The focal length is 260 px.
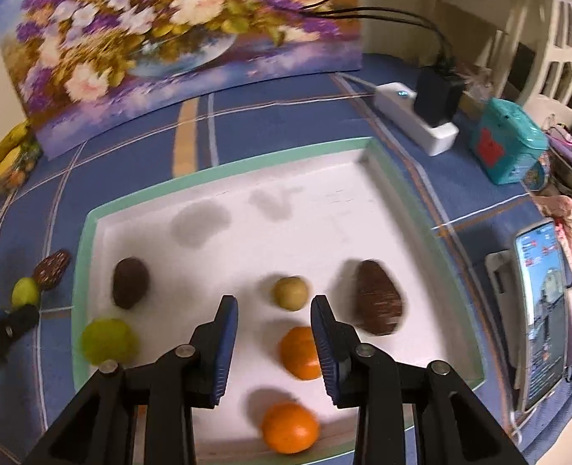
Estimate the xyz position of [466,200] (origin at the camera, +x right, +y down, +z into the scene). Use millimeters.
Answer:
(191, -34, 222)

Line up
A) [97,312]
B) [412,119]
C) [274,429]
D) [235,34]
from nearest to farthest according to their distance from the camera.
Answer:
[274,429] → [97,312] → [412,119] → [235,34]

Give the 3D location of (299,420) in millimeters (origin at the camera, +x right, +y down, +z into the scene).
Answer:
(9, 107, 119)

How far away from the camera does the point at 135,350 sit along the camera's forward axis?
159mm

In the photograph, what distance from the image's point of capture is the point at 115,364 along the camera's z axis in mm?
58

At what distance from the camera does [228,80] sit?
33.5 centimetres

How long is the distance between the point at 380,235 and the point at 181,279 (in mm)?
169

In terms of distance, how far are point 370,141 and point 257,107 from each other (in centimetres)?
16.2

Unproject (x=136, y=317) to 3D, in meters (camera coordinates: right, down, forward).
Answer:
(-0.123, 0.071, 0.179)

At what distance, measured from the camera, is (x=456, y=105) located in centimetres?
21.8

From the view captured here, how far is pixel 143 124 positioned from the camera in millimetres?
317

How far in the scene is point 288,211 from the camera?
0.731ft

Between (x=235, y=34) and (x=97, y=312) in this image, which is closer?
(x=97, y=312)

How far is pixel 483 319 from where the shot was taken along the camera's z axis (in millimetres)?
164

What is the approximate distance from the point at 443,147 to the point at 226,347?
30.7cm

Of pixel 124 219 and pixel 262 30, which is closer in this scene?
pixel 124 219

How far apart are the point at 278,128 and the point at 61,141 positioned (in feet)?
1.274

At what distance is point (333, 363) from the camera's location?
70mm

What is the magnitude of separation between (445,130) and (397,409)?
0.299m

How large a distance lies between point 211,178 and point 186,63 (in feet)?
0.742

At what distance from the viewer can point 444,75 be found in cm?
19.1

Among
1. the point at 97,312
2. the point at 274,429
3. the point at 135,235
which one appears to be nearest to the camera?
the point at 274,429
